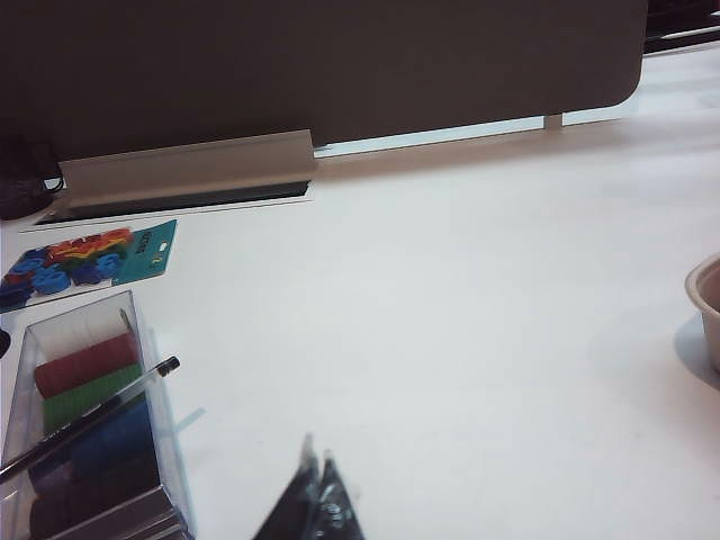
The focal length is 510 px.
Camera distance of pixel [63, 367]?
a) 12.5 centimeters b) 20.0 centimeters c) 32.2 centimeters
c
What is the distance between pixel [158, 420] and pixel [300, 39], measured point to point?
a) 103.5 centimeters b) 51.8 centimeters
b
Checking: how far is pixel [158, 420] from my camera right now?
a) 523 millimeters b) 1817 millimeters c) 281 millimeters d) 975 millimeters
c
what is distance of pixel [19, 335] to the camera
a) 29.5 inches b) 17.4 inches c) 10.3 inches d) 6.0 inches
b
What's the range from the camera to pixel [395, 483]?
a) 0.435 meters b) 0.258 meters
b
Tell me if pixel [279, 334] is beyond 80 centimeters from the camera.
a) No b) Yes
a
